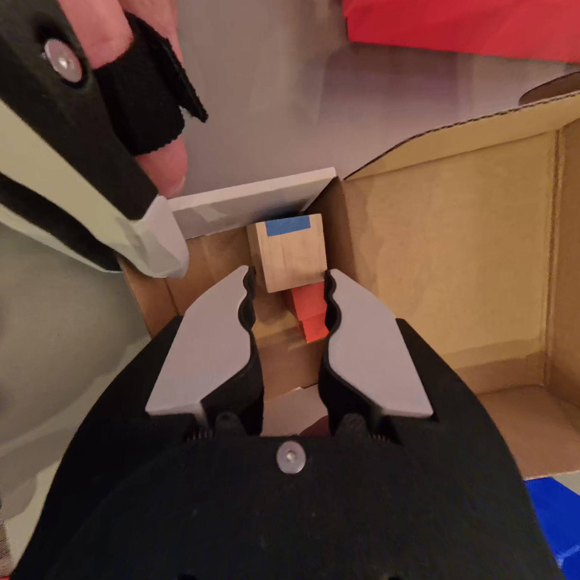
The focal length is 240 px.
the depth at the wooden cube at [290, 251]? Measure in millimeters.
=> ~135 millimeters
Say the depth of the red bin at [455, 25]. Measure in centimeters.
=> ~15.0 centimeters
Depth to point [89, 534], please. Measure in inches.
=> ~1.6 inches
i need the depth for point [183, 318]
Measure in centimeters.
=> ~9.0 centimeters
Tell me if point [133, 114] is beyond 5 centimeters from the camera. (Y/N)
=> Y
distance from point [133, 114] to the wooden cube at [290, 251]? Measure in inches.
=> ~3.3 inches
